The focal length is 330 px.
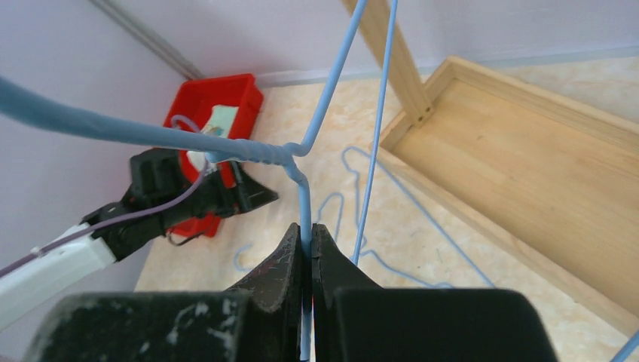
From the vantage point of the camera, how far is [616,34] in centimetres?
52.4

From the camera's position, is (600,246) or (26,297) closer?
(26,297)

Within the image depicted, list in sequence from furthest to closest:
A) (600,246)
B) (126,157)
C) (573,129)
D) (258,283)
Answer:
(126,157), (573,129), (600,246), (258,283)

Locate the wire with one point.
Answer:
(304, 188)

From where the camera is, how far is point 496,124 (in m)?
0.569

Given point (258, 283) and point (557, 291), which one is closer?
point (258, 283)

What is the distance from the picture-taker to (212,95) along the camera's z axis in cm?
95.9

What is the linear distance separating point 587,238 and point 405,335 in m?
0.562

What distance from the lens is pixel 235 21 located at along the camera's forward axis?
754mm

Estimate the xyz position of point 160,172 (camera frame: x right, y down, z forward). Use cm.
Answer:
(-23.8, -1.6, 48.4)

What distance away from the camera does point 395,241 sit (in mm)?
581

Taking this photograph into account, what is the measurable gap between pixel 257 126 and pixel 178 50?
33.4 centimetres

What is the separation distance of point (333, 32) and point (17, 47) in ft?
2.123

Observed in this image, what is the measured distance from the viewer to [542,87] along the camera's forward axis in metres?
0.563

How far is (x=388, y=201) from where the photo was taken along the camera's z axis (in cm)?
61.6

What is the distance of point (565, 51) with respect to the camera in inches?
22.45

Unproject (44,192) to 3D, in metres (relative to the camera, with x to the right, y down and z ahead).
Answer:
(-0.609, 0.021, 0.713)

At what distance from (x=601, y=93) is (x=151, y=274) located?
1022 mm
